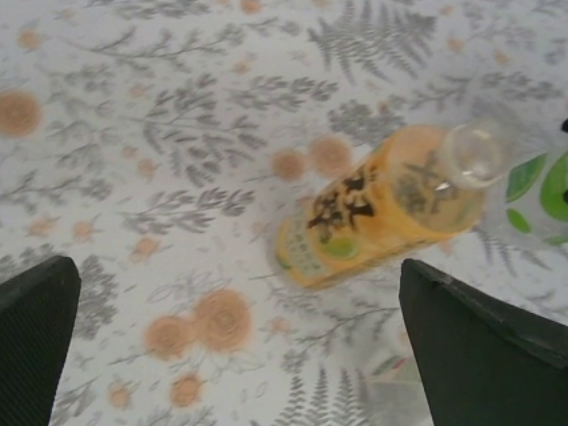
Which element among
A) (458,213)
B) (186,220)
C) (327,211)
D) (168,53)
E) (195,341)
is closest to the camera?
(458,213)

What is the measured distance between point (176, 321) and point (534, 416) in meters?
0.312

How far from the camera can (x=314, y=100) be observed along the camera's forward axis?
18.77 inches

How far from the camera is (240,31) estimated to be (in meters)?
0.471

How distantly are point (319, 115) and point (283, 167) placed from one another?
0.216ft

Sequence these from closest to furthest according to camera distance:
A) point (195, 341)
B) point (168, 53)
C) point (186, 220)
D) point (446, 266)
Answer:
1. point (195, 341)
2. point (186, 220)
3. point (168, 53)
4. point (446, 266)

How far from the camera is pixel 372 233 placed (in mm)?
291

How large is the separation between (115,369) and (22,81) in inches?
9.00

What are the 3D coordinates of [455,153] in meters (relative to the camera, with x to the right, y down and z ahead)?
(0.078, -0.027, 0.247)

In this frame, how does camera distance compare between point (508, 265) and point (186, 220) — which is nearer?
point (186, 220)

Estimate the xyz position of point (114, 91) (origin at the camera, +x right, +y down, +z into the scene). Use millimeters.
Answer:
(-137, -99, 409)

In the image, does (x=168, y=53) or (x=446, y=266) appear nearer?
(x=168, y=53)

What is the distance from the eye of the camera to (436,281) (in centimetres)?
12.4

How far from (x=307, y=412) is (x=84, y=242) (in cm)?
20.4

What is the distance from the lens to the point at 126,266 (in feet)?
1.215

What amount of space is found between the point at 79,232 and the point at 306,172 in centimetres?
19.3

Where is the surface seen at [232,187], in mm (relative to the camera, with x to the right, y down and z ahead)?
(-42, -21, 421)

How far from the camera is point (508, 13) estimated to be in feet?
2.010

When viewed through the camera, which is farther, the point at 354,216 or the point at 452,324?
the point at 354,216

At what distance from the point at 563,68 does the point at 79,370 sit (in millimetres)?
593

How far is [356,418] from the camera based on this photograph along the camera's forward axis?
0.400 meters

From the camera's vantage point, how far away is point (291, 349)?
398mm

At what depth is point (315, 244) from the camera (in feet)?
1.125
